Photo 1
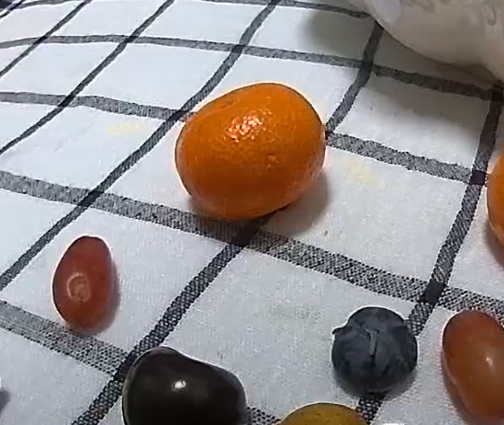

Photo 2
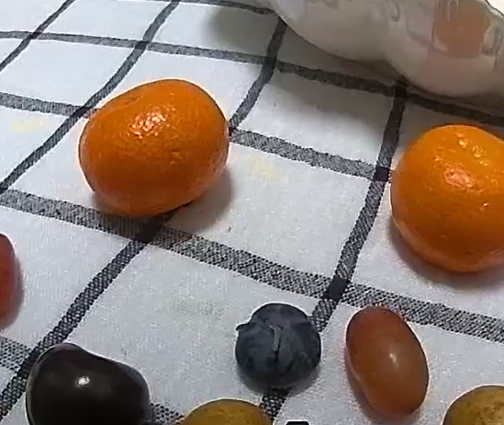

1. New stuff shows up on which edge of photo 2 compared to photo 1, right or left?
right
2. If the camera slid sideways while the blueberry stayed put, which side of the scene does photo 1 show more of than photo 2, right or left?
left
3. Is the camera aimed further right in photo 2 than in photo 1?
yes
